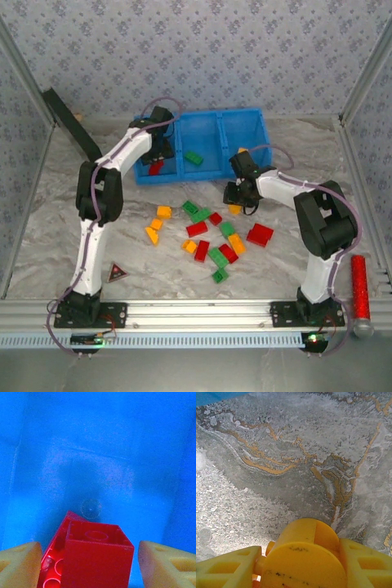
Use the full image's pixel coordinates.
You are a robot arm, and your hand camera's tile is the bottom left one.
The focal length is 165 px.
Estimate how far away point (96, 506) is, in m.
0.127
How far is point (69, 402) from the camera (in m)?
0.120
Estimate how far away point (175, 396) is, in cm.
12.4
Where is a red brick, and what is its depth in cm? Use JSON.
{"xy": [95, 557], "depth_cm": 7.4}
